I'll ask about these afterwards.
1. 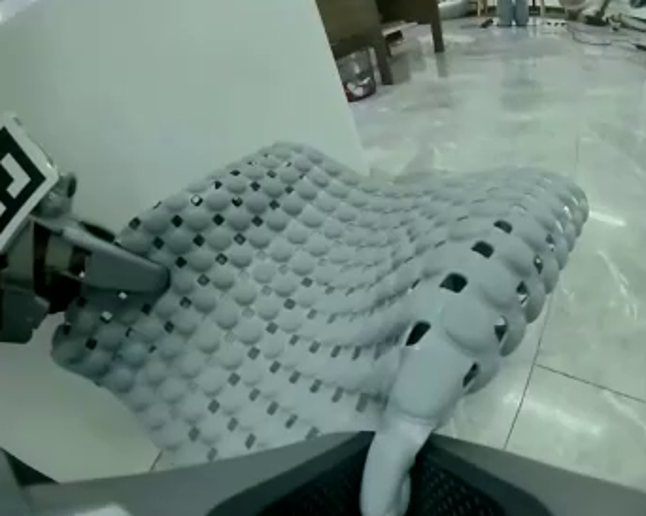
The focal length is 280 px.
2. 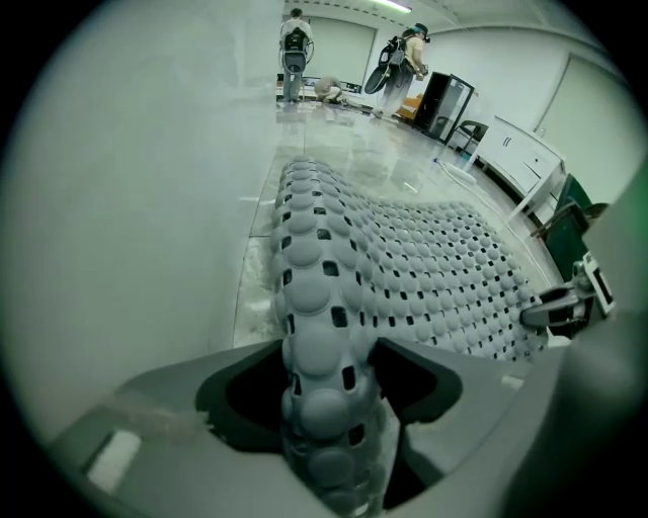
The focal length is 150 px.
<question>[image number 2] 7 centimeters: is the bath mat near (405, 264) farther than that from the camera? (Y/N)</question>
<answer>Y.</answer>
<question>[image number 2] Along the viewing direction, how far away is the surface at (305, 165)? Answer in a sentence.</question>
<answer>Along the camera's viewing axis, the surface at (305, 165) is 15.3 centimeters out.</answer>
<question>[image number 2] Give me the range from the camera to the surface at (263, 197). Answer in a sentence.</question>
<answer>In camera coordinates, the surface at (263, 197) has a depth of 23.0 centimeters.</answer>
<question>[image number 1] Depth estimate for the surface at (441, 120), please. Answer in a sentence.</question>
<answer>Measured from the camera, the surface at (441, 120) is 83.0 centimeters away.</answer>
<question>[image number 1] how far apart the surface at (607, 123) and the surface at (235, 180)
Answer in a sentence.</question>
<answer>Measured in 3D, the distance from the surface at (607, 123) to the surface at (235, 180) is 99.2 centimeters.</answer>
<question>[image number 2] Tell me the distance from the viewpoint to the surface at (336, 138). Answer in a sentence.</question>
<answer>The surface at (336, 138) appears at a camera distance of 49.2 centimeters.</answer>
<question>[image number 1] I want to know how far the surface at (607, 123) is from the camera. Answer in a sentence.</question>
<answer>In camera coordinates, the surface at (607, 123) has a depth of 53.3 centimeters.</answer>
